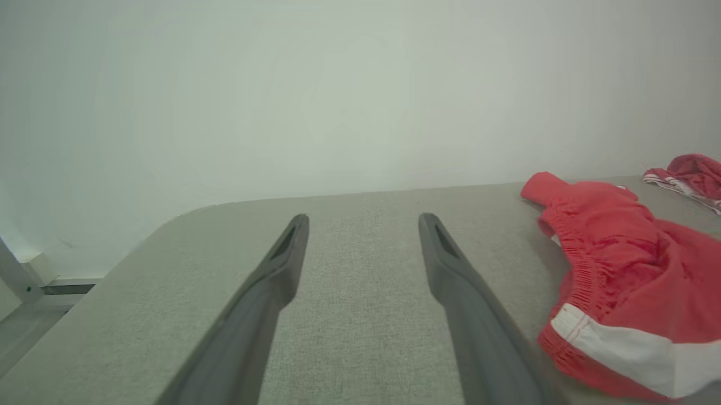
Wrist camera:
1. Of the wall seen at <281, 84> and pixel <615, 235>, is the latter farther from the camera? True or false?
False.
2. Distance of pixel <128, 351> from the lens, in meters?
Around 0.237 m.
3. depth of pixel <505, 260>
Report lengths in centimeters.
Around 29.8 cm.
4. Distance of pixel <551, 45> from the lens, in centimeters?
Around 54.9 cm.
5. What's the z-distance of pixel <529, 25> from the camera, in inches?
Around 20.9 in.
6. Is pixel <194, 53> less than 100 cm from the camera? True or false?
True.
